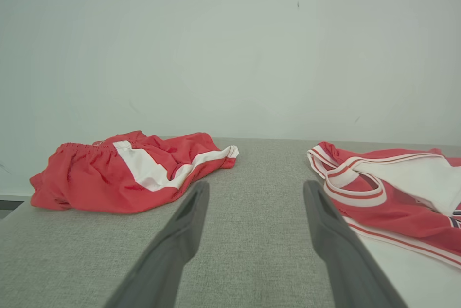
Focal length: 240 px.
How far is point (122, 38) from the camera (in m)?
0.508
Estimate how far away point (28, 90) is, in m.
0.556
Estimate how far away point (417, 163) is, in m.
0.315
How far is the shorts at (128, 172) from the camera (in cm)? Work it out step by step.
True span ≈ 19.8 cm
Edges: (41, 172), (212, 172)
Span in the image = 212 - 41 = 171 px
Depth = focal length * true span / span in the image = 240 * 19.8 / 171 = 27.8 cm
